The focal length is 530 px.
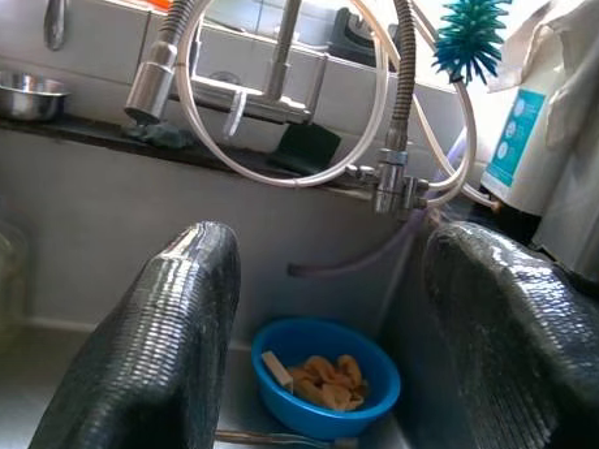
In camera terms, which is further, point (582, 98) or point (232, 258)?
point (582, 98)

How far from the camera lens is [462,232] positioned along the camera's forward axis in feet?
0.302

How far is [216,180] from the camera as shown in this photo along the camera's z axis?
55.9cm

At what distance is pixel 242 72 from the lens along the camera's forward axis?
57.5 centimetres

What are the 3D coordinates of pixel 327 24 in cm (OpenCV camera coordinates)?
(3.5, -24.8, 62.9)

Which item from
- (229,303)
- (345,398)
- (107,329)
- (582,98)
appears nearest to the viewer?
(107,329)

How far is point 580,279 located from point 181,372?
19.12 inches

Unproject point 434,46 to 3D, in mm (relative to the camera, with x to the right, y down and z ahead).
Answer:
(116, -154, 440)

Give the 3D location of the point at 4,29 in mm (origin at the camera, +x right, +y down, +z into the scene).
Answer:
(-309, -205, 529)

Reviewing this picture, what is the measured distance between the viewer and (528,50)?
0.549 m

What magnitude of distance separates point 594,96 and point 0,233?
0.587 metres

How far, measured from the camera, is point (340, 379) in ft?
1.954

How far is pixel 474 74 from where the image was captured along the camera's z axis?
1.446ft

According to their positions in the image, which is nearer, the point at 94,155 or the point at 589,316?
the point at 589,316

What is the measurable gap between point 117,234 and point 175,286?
529mm

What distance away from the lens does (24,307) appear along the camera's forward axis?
0.561 meters

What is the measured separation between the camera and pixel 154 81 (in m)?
0.320

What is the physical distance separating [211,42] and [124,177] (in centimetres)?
17.7

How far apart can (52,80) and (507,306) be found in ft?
1.921

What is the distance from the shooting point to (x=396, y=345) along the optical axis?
61.2 centimetres

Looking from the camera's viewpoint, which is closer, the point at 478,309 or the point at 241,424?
the point at 478,309

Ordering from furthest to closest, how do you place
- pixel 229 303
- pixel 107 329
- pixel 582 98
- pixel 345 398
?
pixel 345 398 > pixel 582 98 > pixel 229 303 > pixel 107 329

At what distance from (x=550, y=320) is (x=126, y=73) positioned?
1.890ft
